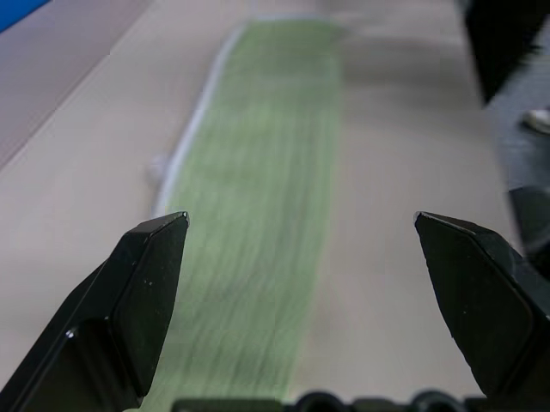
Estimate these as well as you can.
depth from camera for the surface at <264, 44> 35.2 cm
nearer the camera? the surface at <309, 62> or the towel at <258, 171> The towel at <258, 171>
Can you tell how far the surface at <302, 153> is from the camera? 25.3 cm
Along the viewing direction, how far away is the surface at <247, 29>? 37.3 cm
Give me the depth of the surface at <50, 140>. 27.7 cm
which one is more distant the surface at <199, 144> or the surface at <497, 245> The surface at <199, 144>
